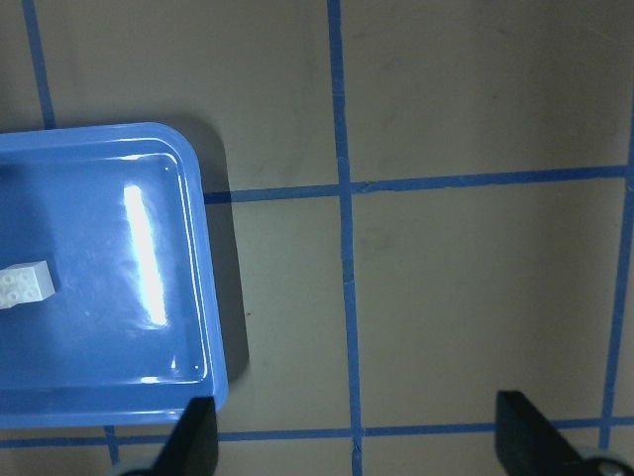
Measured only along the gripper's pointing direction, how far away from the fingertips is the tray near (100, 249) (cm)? 25.6 centimeters
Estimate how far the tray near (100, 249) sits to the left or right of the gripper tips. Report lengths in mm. 209 millimeters left
